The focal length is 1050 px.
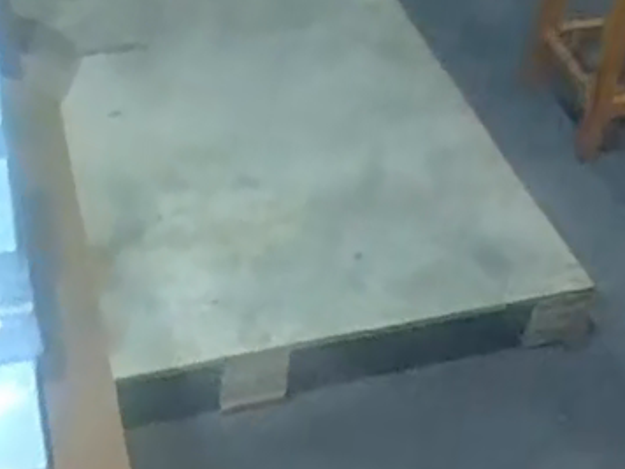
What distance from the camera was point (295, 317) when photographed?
155.8 centimetres

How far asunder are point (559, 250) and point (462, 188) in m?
0.196

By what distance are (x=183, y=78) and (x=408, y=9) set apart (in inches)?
18.36

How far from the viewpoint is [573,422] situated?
1.649m

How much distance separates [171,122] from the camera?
1.873 meters

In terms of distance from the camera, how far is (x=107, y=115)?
1756mm

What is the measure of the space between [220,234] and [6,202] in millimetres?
1053

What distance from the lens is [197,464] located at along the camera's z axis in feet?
5.119

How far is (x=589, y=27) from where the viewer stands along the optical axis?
2104 mm

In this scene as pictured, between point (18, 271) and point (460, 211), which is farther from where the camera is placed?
point (460, 211)

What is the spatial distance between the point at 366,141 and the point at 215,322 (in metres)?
0.492

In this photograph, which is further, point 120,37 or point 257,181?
point 120,37

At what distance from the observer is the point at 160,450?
1539mm

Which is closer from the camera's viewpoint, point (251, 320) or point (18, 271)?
point (18, 271)

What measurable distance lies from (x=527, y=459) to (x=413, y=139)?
1.899 ft

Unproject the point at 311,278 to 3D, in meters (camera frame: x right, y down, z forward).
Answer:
(-0.001, 0.068, 1.616)

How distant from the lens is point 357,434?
162.5 centimetres

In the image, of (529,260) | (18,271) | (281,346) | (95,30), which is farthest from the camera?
(95,30)

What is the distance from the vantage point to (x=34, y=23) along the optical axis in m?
1.909

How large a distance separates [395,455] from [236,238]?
427 millimetres

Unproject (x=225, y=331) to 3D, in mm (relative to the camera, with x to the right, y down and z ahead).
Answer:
(-126, 140, 1521)

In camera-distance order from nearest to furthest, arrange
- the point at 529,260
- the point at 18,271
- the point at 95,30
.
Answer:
1. the point at 18,271
2. the point at 529,260
3. the point at 95,30

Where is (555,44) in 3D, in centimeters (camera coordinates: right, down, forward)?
(48.9, -38.1, 210.7)
